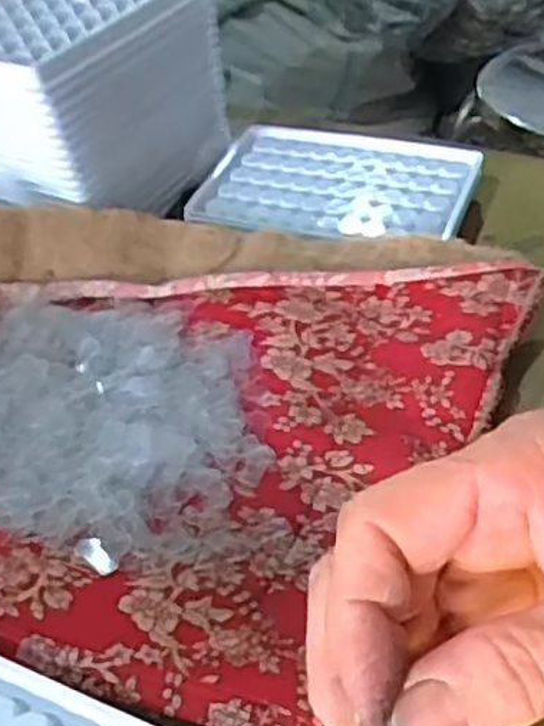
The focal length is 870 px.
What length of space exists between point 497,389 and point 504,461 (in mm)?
159

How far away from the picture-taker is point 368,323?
0.37 meters

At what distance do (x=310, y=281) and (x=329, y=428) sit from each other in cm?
7.7

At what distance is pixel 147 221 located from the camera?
1.367 ft

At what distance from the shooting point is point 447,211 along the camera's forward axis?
17.06 inches

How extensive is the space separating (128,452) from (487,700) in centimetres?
18.8

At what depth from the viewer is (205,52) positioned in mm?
472

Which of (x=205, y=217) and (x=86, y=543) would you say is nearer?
(x=86, y=543)

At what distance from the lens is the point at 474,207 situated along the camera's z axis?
0.47 meters

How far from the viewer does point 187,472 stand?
1.059ft

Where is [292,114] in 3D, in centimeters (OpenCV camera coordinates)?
(3.5, -42.1, 153.3)

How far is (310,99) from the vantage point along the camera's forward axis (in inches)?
60.86

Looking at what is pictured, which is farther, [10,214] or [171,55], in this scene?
[171,55]

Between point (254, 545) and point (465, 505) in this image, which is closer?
point (465, 505)

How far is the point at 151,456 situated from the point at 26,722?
0.11 meters

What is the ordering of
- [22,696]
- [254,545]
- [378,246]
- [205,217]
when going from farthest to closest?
[205,217]
[378,246]
[254,545]
[22,696]

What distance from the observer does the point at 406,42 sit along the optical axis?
1496 millimetres

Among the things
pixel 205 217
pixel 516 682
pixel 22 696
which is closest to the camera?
pixel 516 682

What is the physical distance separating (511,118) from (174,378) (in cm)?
86.9

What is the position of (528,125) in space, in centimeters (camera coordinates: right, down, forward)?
(31.4, -28.8, 109.1)

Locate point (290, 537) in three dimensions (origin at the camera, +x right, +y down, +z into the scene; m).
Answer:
(0.007, 0.061, 0.300)

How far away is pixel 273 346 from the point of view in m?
0.36

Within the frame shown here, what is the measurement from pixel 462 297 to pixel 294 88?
124.3 centimetres
